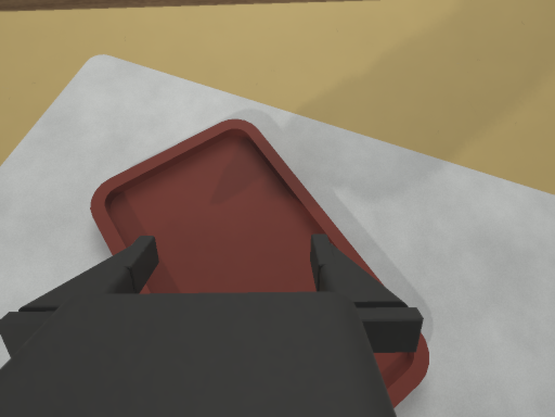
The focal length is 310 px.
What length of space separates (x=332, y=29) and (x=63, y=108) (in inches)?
8.47

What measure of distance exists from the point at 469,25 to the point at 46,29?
1.156 ft

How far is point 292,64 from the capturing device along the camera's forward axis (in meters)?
0.24

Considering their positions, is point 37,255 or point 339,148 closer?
point 37,255

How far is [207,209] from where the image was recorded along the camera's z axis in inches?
7.42

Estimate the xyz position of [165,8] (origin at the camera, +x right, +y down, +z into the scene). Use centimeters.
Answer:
(-9.4, -16.7, 26.0)

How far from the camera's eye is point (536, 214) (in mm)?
204

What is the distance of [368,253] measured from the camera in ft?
0.61

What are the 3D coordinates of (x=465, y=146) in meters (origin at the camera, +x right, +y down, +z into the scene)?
(0.135, -0.045, 0.222)

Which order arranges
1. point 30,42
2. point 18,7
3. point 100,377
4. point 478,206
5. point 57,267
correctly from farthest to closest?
point 18,7 > point 30,42 > point 478,206 > point 57,267 > point 100,377

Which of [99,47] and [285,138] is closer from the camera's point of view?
[285,138]

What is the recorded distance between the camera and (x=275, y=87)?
0.23 m

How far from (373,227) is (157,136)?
0.15 meters

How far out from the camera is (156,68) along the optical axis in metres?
0.23

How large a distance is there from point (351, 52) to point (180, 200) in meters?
0.18

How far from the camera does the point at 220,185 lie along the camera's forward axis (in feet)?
0.64

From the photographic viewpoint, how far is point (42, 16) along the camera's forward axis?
0.813ft
